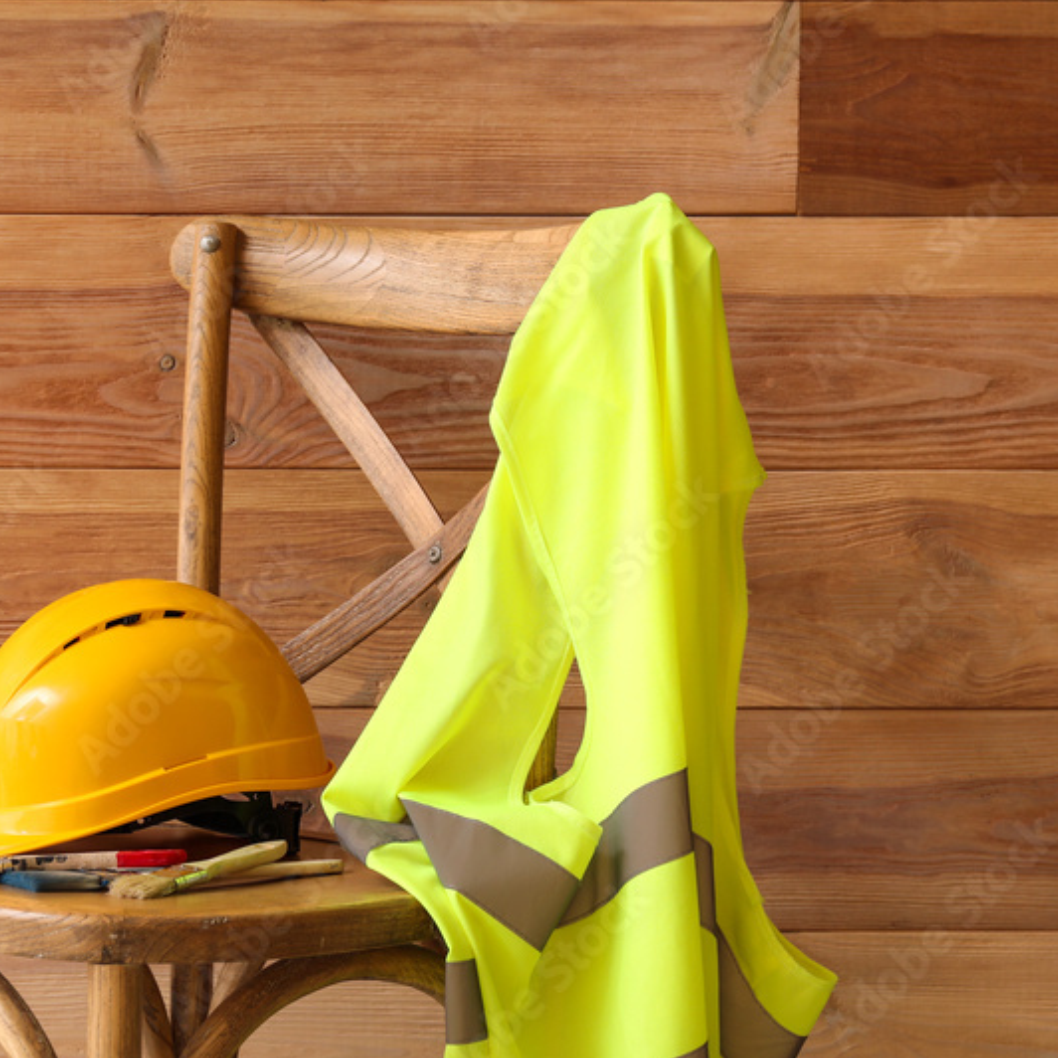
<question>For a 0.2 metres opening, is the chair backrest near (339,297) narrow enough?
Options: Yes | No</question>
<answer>No</answer>
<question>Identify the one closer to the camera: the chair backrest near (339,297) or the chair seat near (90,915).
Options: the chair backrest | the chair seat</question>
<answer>the chair seat</answer>
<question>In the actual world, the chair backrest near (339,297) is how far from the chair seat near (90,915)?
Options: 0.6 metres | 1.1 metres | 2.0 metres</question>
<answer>0.6 metres</answer>
